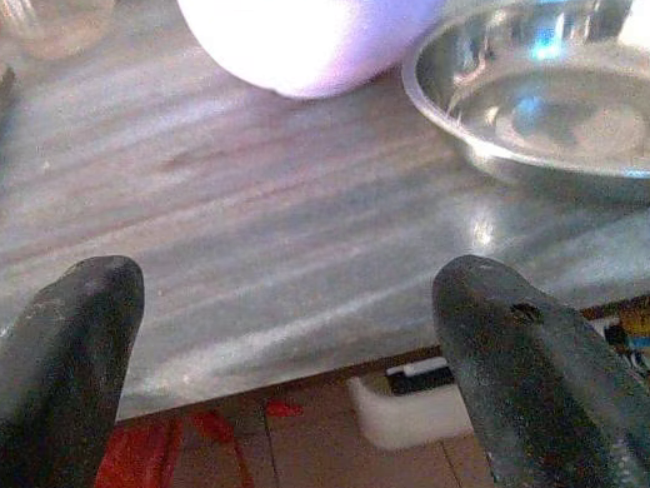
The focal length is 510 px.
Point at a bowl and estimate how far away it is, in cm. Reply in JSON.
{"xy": [309, 13], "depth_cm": 18.8}
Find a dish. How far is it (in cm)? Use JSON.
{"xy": [549, 100], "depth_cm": 20.9}
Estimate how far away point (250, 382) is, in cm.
15.5
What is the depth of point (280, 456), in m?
0.831
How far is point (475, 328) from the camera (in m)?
0.083
